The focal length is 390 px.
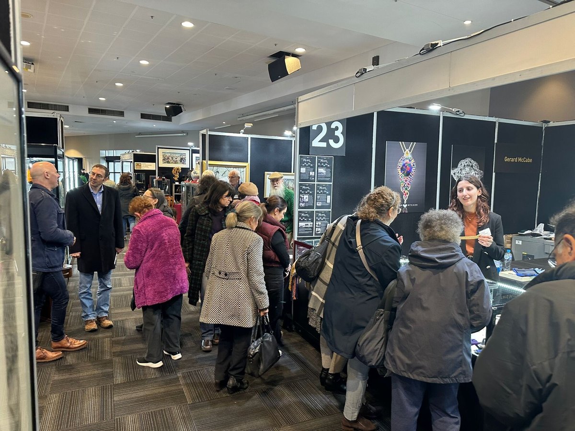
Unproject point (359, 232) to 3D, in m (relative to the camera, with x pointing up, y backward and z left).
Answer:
(-0.09, -2.14, -0.40)

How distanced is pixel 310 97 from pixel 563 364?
9.46 ft

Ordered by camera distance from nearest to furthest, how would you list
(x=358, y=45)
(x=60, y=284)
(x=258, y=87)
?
(x=60, y=284)
(x=358, y=45)
(x=258, y=87)

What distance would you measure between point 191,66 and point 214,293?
627 cm

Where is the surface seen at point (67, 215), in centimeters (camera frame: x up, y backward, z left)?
(0, -339, 193)

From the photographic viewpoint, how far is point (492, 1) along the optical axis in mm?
3713

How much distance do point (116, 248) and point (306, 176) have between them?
1921 mm

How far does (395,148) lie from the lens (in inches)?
163

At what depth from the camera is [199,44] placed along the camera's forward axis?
6285 millimetres

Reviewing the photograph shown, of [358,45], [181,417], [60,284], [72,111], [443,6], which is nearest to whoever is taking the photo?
[181,417]

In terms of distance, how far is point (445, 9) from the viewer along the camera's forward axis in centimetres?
386

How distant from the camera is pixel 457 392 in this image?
194 centimetres

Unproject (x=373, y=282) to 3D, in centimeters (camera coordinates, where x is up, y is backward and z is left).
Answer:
(-36, -210, -47)

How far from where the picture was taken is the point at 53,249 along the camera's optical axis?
2.85 meters

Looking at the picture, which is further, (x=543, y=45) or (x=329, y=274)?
(x=329, y=274)

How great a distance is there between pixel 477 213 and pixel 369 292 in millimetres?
1346

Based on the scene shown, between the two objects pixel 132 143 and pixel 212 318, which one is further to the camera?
pixel 132 143

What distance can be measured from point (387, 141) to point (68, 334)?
363cm

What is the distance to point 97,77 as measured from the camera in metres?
8.64

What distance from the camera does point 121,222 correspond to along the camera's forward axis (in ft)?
11.8

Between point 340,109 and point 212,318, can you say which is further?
point 340,109

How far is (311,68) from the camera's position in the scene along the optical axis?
752cm

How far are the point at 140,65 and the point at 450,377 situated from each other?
7.80 m
